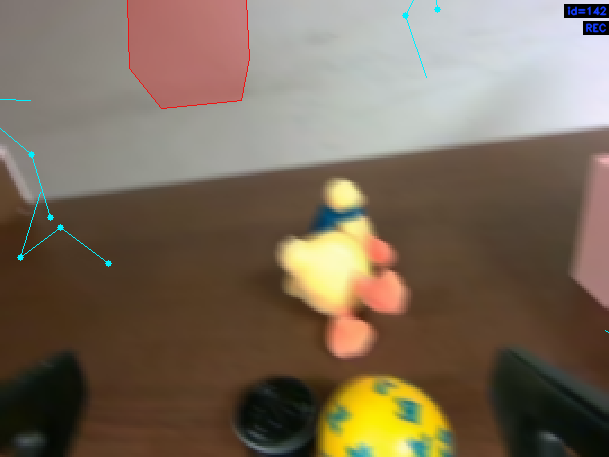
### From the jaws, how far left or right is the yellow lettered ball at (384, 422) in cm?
Right by 4.7 centimetres

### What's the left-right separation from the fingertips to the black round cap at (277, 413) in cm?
Left by 0.7 centimetres

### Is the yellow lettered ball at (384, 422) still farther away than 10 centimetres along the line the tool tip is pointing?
No

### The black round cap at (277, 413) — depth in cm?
Roughly 25.3 centimetres

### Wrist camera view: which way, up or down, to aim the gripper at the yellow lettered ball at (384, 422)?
Down

